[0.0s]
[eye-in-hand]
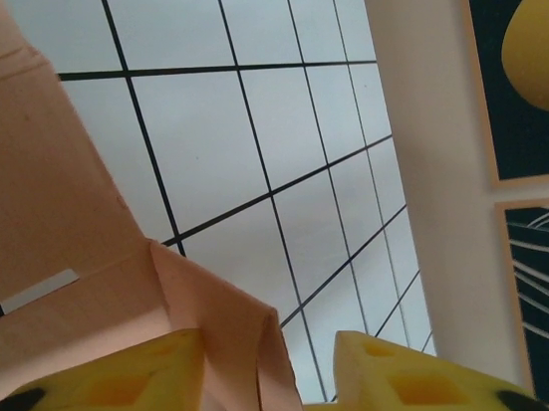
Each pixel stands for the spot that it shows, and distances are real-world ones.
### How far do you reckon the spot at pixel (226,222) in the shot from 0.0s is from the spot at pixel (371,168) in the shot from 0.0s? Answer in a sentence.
The segment joining the spot at pixel (226,222) in the shot from 0.0s and the spot at pixel (371,168) in the shot from 0.0s has a length of 10.2 inches.

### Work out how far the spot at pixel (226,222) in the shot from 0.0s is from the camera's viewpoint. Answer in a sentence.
The distance between the camera and the spot at pixel (226,222) in the shot from 0.0s comes out to 10.8 inches.

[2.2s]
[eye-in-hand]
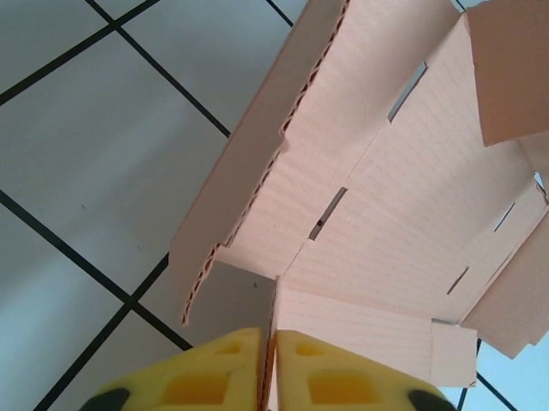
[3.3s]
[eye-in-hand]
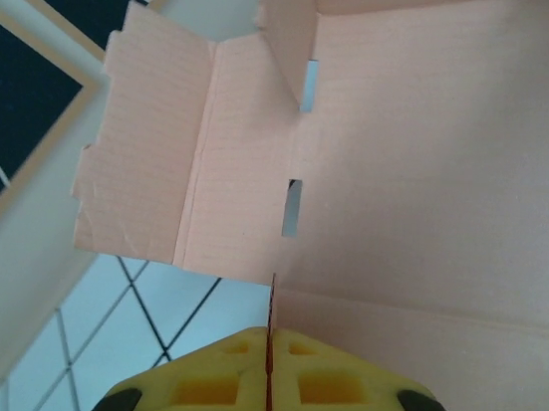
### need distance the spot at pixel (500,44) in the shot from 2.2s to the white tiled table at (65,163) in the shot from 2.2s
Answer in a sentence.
The white tiled table at (65,163) in the shot from 2.2s lies at a distance from the spot at pixel (500,44) in the shot from 2.2s of about 6.8 inches.

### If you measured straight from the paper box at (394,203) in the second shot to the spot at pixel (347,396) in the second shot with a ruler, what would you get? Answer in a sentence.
Taking depth into account, the paper box at (394,203) in the second shot and the spot at pixel (347,396) in the second shot are 3.6 inches apart.

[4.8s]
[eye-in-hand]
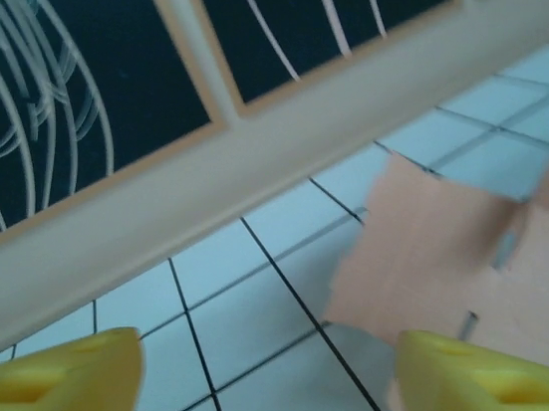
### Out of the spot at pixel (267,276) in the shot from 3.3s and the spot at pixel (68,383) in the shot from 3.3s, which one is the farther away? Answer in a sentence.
Of the pair the spot at pixel (267,276) in the shot from 3.3s and the spot at pixel (68,383) in the shot from 3.3s, the one farther out is the spot at pixel (68,383) in the shot from 3.3s.

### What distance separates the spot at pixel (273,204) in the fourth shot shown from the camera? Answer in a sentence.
From the lens, the spot at pixel (273,204) in the fourth shot shown is about 19.2 inches away.

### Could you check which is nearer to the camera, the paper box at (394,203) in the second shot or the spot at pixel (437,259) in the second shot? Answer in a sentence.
Of the paper box at (394,203) in the second shot and the spot at pixel (437,259) in the second shot, the shallower in depth is the paper box at (394,203) in the second shot.

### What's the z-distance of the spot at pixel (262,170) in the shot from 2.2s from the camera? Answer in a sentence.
Looking through the camera, the spot at pixel (262,170) in the shot from 2.2s is about 4.0 inches away.

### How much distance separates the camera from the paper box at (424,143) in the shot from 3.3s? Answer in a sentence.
The estimated depth of the paper box at (424,143) in the shot from 3.3s from the camera is 4.9 inches.

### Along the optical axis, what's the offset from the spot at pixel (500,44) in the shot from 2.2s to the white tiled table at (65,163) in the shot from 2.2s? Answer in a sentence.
Along the optical axis, the white tiled table at (65,163) in the shot from 2.2s lies beyond the spot at pixel (500,44) in the shot from 2.2s by 2.0 inches.

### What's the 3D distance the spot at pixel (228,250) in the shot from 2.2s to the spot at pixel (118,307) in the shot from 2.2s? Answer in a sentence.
Between the spot at pixel (228,250) in the shot from 2.2s and the spot at pixel (118,307) in the shot from 2.2s, the distance is 3.5 inches.

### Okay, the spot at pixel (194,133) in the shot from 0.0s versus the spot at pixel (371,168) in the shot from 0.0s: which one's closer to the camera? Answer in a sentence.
Between the spot at pixel (371,168) in the shot from 0.0s and the spot at pixel (194,133) in the shot from 0.0s, the nearer to the camera turns out to be the spot at pixel (194,133) in the shot from 0.0s.

